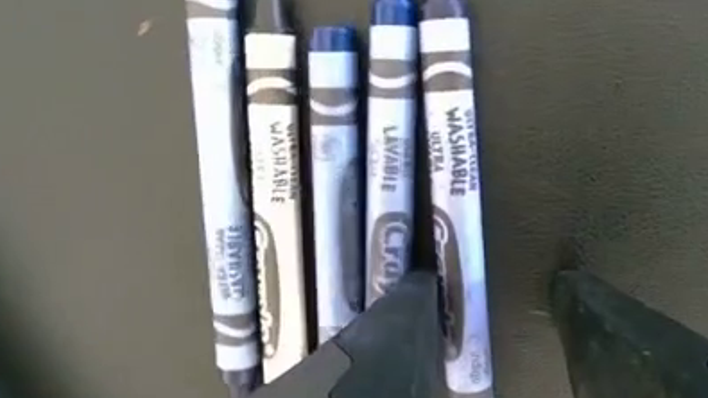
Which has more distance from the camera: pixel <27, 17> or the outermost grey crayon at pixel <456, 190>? Pixel <27, 17>
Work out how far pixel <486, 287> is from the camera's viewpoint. 106 mm
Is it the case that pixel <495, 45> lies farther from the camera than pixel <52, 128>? Nope
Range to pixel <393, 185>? 102 mm
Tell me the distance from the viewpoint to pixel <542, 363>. 106 mm
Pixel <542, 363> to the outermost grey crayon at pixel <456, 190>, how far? 38 mm
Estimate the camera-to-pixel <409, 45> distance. 96 mm
